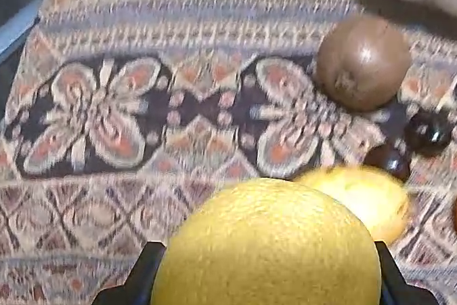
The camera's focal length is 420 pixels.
1. In the real world, how wide is the small brown fruit located at (364, 57) in meters? Format: JSON
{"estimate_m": 0.054}
2. Please report the distance between the lens and the patterned cloth located at (161, 85). Report lengths in meters. Format: JSON
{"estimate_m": 0.273}
3. In this picture, how far from the camera is the round yellow fruit located at (267, 291) in meters? Format: JSON
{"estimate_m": 0.079}
